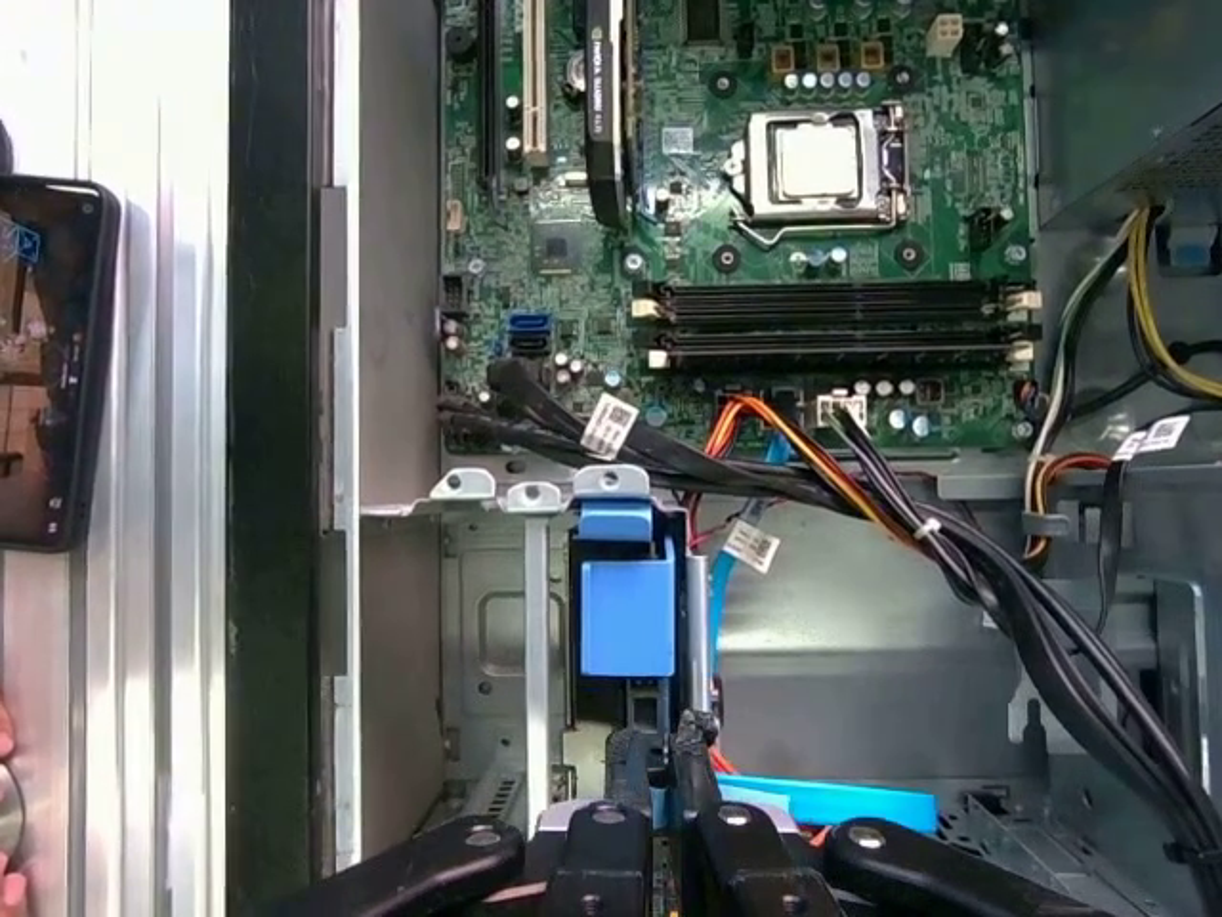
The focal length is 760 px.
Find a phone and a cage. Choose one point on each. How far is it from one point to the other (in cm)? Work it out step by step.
Phone: at (48, 365), depth ≈ 33.2 cm
Cage: at (487, 633), depth ≈ 32.5 cm
Difference in the image plane ≈ 22.9 cm
Depth difference = 33.2 − 32.5 = 0.7 cm
Straight-line distance = √(difference in the image plane² + depth difference²) = √(22.9² + 0.7²) = 22.9 cm
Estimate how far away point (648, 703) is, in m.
0.176
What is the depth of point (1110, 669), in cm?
21.5
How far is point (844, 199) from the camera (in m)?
0.308
